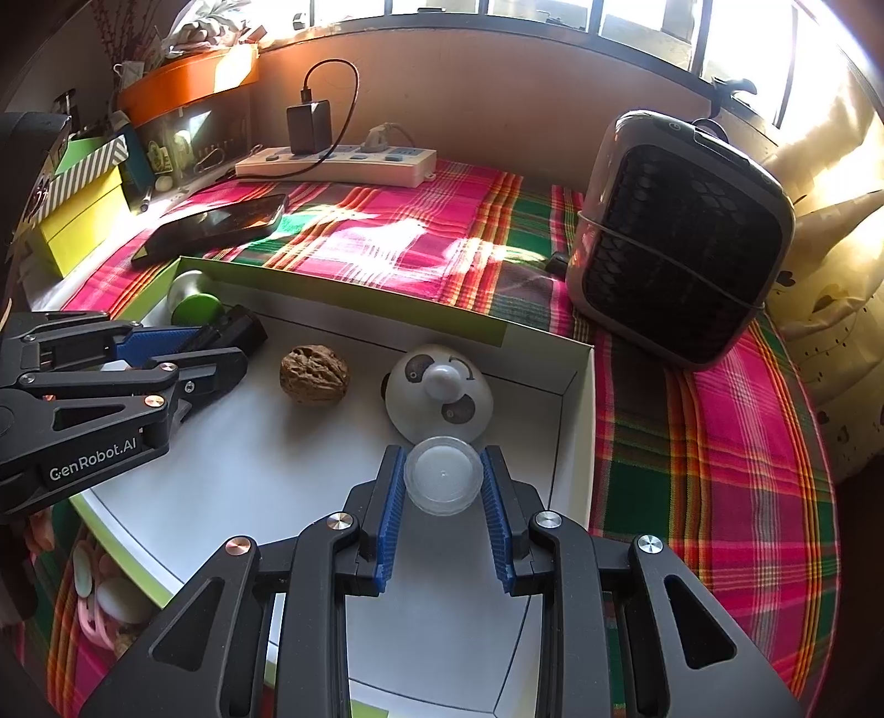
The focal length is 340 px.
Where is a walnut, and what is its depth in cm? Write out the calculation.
Position in the image: (313, 374)
Edge pixels: (314, 344), (314, 406)
Size in the image = 406 − 344 = 62 px
Real size ≈ 2.5 cm
Distance = focal length × real size ÷ size in the image = 340 × 2.5 ÷ 62 = 13.7 cm
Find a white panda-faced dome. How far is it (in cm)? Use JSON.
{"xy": [438, 392], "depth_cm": 12.5}
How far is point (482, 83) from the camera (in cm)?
31.4
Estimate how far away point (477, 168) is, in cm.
36.4
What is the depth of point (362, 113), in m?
0.386
